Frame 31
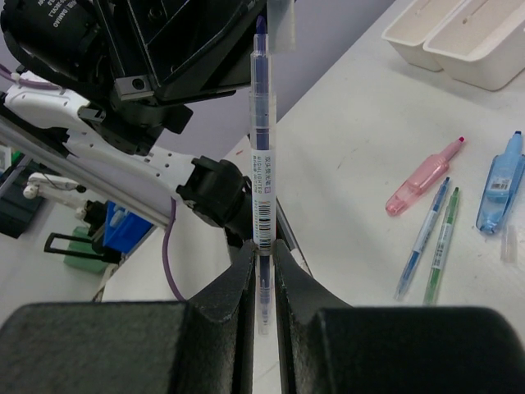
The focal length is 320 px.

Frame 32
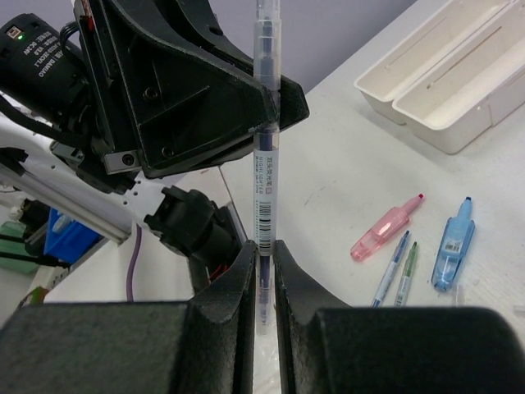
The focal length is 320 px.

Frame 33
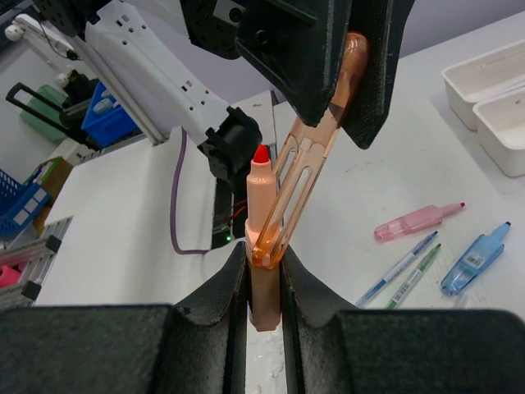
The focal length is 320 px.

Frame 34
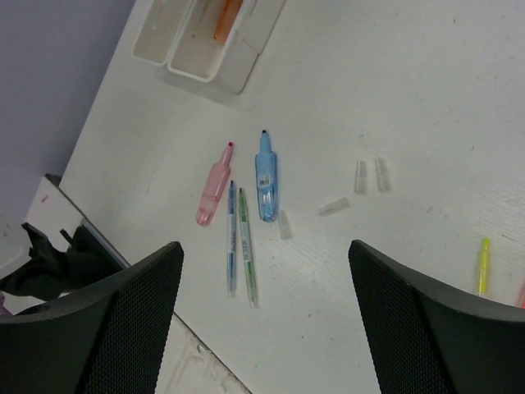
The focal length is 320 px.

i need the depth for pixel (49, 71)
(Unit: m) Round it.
0.60 meters
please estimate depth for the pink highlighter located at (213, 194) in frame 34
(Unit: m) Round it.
0.42 meters
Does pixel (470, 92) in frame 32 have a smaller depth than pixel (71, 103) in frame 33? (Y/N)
Y
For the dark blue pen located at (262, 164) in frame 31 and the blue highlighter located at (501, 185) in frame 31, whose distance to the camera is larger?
The blue highlighter
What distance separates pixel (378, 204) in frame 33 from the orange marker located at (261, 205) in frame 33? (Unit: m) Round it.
0.38 meters
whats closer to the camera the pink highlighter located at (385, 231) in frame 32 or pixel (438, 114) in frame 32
The pink highlighter located at (385, 231) in frame 32
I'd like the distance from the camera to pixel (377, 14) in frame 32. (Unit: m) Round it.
0.68 meters
